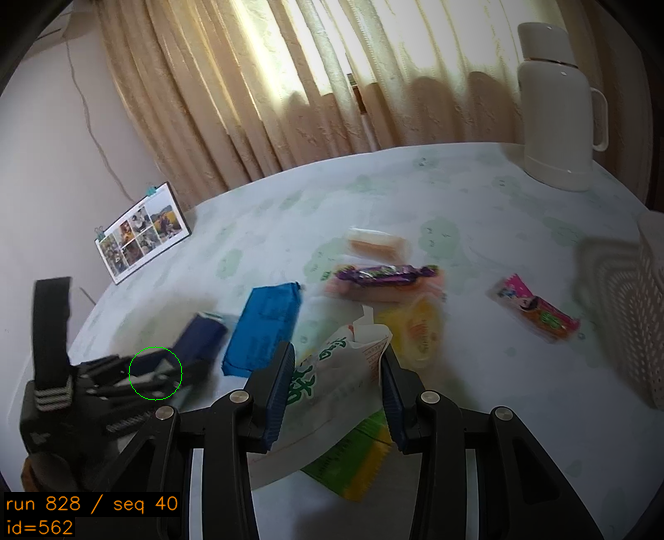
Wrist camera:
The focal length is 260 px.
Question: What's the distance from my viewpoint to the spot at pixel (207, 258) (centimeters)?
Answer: 38.2 cm.

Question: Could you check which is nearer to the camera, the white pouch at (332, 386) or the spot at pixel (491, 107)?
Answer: I'd say the white pouch at (332, 386).

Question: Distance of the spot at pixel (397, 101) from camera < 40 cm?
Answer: no

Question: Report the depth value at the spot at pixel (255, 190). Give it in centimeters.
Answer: 49.6 cm or so.

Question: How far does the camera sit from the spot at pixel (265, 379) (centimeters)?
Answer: 8.6 cm.

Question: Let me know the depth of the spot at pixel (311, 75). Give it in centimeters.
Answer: Roughly 63.1 cm from the viewpoint.

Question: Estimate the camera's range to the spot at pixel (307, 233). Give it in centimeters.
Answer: Looks like 32.7 cm.

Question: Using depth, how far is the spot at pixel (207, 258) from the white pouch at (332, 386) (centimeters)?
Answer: Just about 35.9 cm.

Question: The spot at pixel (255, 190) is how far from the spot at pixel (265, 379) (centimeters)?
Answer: I get 48.8 cm.

